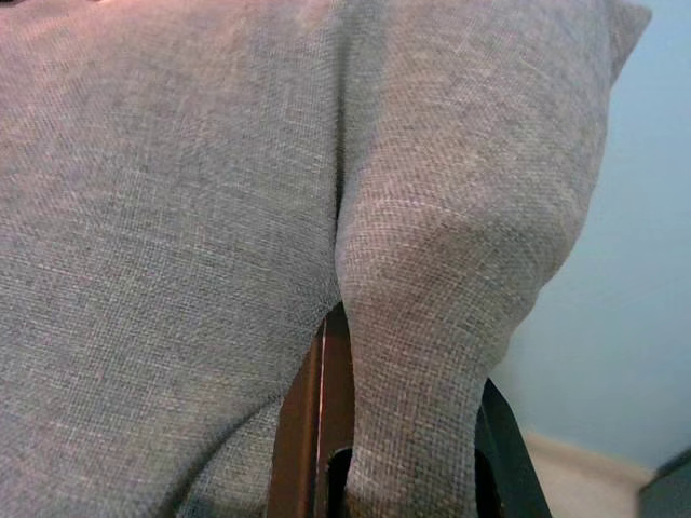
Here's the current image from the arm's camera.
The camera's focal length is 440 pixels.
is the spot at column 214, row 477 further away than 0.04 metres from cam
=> yes
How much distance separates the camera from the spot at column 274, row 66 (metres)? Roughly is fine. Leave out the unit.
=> 0.11
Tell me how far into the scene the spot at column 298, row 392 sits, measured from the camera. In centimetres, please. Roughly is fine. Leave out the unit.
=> 7
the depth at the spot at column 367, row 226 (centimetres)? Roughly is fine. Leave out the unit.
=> 8
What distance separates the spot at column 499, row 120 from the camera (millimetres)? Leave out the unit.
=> 82
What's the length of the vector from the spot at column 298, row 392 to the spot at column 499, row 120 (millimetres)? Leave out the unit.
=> 62
